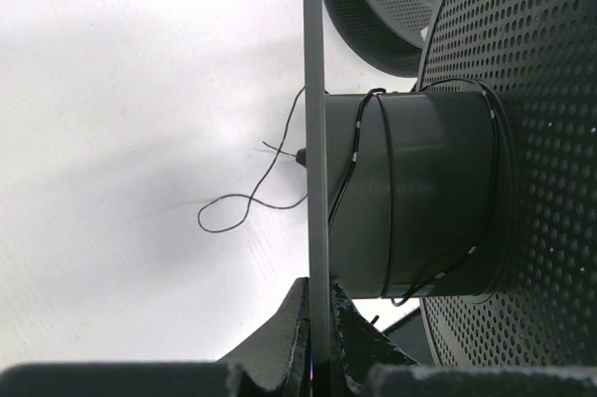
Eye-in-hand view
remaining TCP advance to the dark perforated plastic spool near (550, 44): 3.3 centimeters
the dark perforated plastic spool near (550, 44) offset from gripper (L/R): right 6.2 centimeters
